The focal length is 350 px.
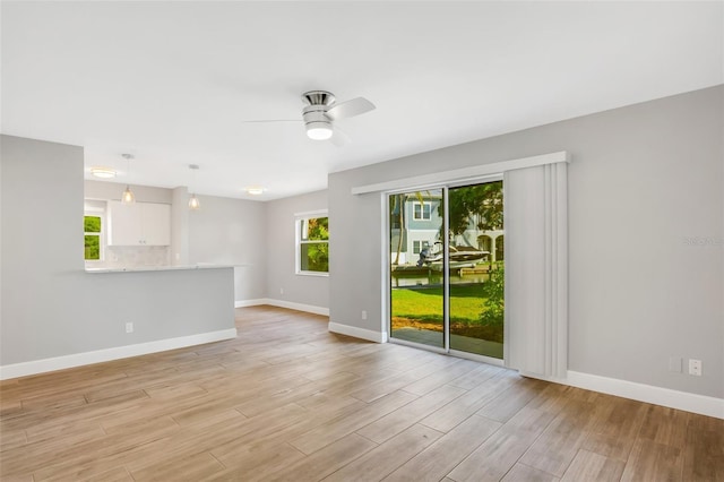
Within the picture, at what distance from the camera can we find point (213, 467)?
6.97 feet

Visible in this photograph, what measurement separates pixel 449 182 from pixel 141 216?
5.93 meters

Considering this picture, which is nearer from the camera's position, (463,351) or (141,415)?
(141,415)

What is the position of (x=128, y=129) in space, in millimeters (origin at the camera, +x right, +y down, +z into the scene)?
(-2419, -1154, 3602)

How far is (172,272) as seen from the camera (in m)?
4.80

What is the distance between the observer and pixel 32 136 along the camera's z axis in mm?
3760

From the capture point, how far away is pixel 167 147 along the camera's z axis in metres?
4.27

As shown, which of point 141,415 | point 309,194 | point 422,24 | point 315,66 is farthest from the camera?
point 309,194

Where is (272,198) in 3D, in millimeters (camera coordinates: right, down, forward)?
(-2163, -1020, 8367)

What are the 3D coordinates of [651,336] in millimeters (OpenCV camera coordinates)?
(2446, 809, 2943)

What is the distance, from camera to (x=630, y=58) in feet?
7.62

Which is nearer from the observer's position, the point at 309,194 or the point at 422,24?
the point at 422,24

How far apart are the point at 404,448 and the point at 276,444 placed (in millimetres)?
872

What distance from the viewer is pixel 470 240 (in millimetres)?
4305

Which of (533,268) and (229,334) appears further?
(229,334)

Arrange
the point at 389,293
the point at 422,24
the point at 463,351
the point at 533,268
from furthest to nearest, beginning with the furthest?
the point at 389,293 → the point at 463,351 → the point at 533,268 → the point at 422,24

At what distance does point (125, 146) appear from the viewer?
13.8 feet

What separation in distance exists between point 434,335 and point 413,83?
326 cm

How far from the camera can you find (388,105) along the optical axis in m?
3.07

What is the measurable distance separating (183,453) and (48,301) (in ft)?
9.63

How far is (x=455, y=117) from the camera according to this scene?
10.9 feet

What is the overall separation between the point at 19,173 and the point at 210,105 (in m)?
2.55

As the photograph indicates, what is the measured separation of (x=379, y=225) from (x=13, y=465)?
412 cm
